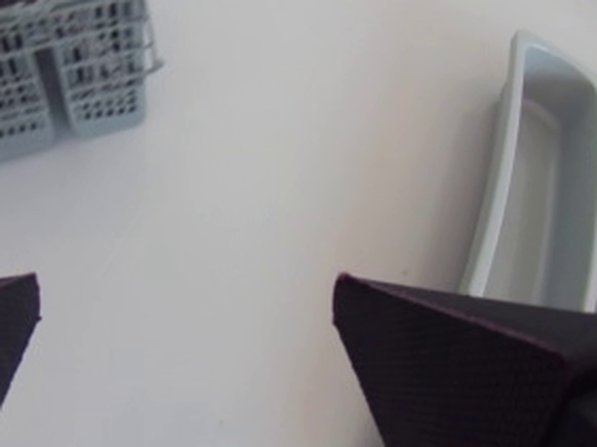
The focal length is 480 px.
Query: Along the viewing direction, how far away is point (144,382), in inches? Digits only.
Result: 9.2
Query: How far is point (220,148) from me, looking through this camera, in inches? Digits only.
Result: 11.9
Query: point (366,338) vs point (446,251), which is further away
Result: point (446,251)
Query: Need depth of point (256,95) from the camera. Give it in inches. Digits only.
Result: 12.8
